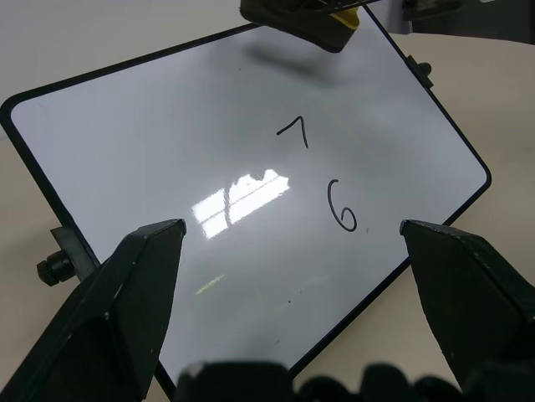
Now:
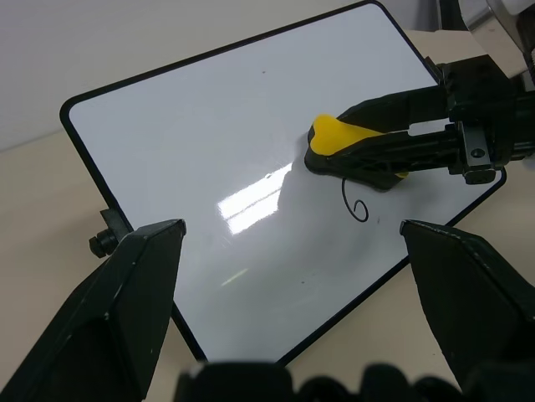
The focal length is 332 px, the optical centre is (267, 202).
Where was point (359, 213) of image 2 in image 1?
[346, 221]
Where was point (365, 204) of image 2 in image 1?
[353, 213]
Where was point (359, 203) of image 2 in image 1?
[346, 211]
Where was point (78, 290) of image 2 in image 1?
on the gripper
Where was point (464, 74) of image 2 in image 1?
moved
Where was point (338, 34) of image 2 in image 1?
hidden
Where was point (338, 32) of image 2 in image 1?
hidden
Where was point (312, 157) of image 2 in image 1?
moved
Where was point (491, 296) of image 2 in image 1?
on the gripper
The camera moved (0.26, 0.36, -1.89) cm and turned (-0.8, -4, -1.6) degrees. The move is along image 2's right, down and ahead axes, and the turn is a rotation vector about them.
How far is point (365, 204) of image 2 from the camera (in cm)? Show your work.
Match in image 1: (353, 213)
Lens distortion: small
With the camera's turn undone = (353, 213) rotated by (0.8, 4, 1.6) degrees = (378, 211)
Disparity in x = 378 − 365 = 13 px
Pixels from centre = 378 − 267 = 111 px
Depth = (focal length × move right − pixels from centre × move ahead) ÷ disparity = (332 × 0.26 − 111 × (-1.89)) ÷ 13 = (86.32 − (-209.79)) ÷ 13 = 296.11 ÷ 13 = 22.8 cm
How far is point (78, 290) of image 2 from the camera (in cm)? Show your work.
Match in image 1: it moves with the camera, so can't triangulate
Depth by eye ≈ 6.4 cm
